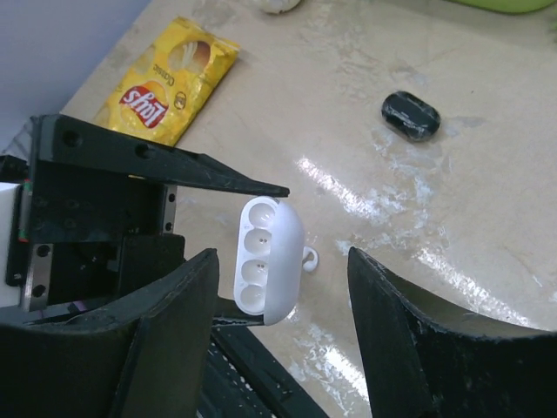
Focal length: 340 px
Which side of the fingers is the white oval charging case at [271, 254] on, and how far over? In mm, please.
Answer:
6 millimetres left.
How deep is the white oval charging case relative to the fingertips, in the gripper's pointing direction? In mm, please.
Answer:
20 millimetres.
